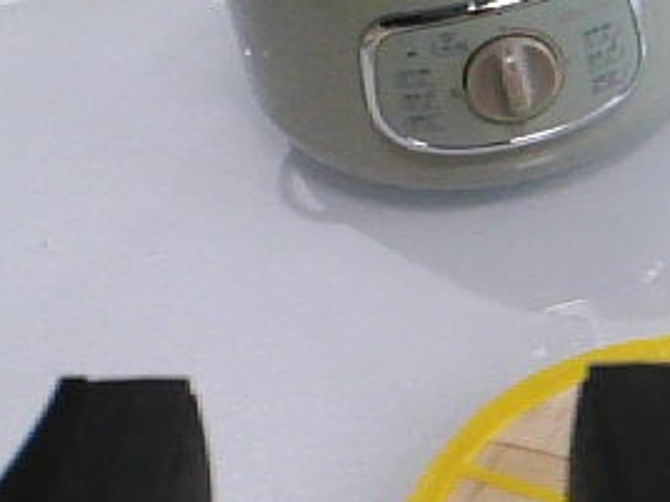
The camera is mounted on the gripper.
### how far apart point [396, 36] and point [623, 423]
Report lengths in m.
0.413 m

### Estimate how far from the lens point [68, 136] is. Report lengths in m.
0.702 m

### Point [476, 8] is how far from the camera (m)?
0.492 m

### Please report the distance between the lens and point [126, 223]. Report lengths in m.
0.635 m

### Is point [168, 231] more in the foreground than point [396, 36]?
no

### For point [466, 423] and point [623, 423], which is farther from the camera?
point [466, 423]

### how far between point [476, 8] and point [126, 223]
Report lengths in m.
0.234 m

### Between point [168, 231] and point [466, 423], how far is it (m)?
0.214 m

